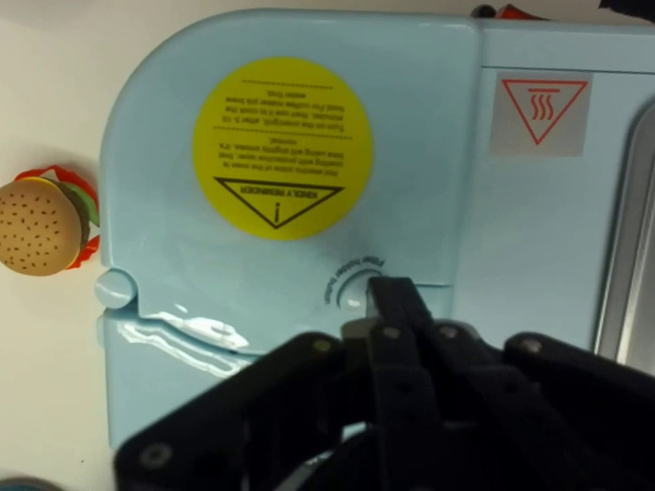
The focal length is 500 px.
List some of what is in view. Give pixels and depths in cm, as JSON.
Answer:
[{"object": "toy burger", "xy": [33, 225], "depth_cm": 32.8}, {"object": "round button", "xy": [354, 294], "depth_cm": 19.4}]

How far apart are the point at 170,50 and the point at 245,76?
2.8cm

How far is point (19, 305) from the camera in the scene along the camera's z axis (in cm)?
40.0

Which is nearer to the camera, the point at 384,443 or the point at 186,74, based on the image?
the point at 384,443

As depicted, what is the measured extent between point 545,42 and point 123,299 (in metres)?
0.183

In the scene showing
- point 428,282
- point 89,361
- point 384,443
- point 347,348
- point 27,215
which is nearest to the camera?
point 384,443

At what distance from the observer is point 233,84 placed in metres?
0.175

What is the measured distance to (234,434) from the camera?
3.60 inches

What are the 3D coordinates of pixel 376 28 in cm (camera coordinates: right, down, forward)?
(1.7, -7.5, 17.4)

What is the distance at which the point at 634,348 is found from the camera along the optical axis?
0.220 m

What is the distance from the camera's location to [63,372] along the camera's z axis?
0.416 m

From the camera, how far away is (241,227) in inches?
7.33

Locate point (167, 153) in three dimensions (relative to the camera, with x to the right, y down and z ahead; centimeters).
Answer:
(-5.8, -3.4, 17.9)

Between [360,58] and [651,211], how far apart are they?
12.8 cm

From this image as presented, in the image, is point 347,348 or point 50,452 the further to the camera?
point 50,452

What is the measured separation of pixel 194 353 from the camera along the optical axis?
199 millimetres

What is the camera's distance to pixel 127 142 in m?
0.178

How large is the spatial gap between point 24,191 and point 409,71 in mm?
281
